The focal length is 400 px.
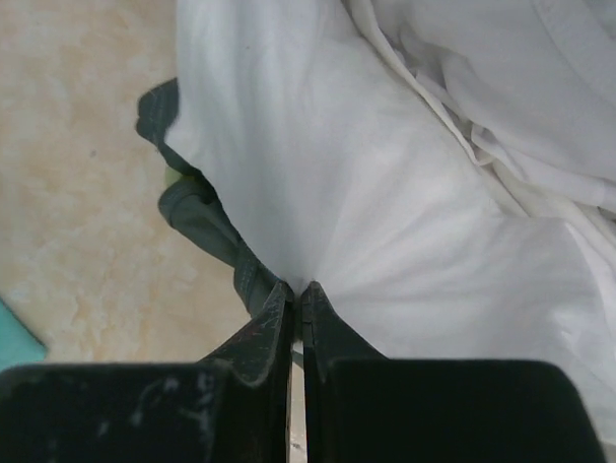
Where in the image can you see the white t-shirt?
[393,221]

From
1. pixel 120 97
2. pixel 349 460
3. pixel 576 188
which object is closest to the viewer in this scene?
pixel 349 460

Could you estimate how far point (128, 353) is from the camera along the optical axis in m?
0.337

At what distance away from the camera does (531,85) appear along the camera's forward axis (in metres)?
0.184

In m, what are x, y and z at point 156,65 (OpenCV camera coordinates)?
(-0.117, -0.129, 0.308)

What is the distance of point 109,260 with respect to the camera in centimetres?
32.9

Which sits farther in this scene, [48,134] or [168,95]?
[48,134]

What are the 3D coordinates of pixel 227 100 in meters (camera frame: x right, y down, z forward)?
(-0.037, -0.060, 0.182)

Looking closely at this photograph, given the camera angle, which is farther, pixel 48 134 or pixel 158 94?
pixel 48 134

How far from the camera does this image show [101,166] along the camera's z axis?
320 mm

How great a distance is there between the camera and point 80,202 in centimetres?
32.5

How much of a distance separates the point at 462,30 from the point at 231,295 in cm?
24.3

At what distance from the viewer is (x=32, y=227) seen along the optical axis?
330 mm

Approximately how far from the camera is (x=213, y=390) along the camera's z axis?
0.035 meters

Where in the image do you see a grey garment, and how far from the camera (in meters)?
(205, 216), 0.205 meters

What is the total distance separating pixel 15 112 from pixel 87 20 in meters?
0.094

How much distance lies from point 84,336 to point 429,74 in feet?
1.098

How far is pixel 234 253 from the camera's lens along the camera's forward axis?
0.691 feet

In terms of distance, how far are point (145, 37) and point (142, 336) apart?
0.241m
